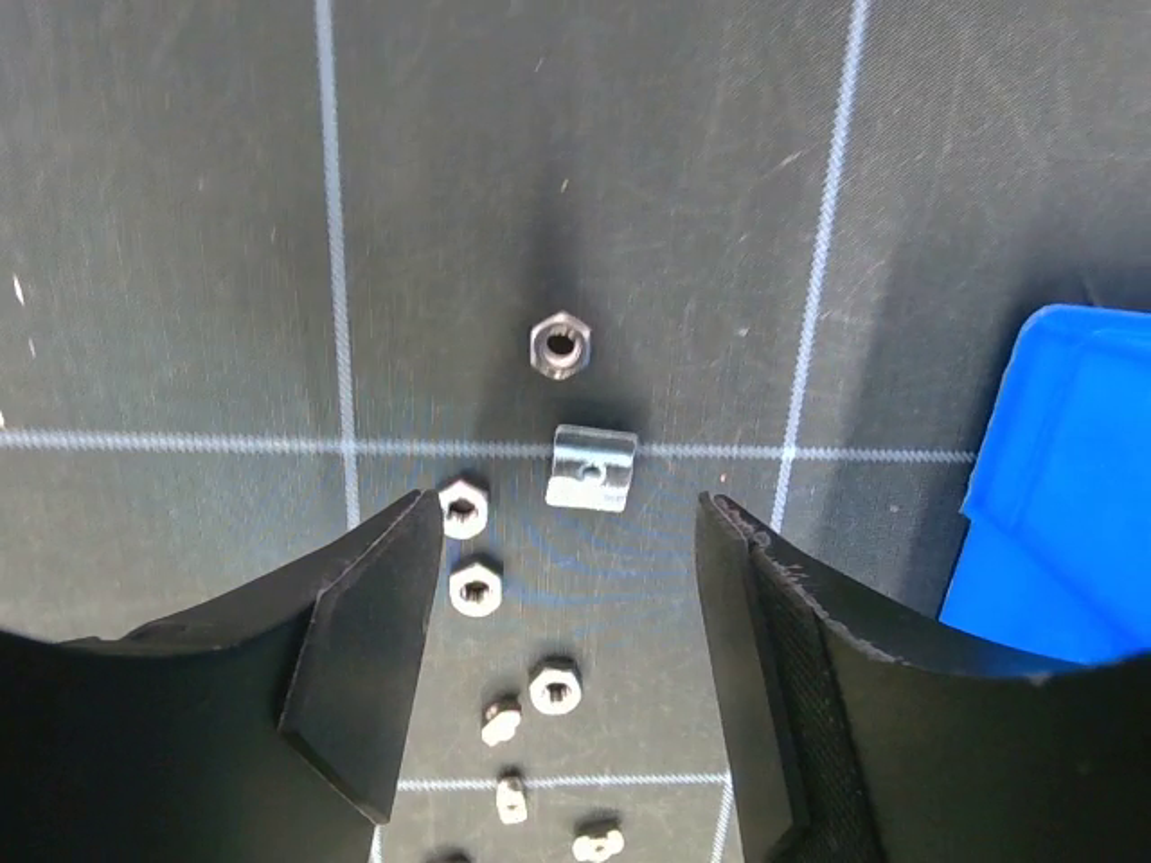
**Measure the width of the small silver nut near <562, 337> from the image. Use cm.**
1.4 cm.

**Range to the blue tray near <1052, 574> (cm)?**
15.3 cm.

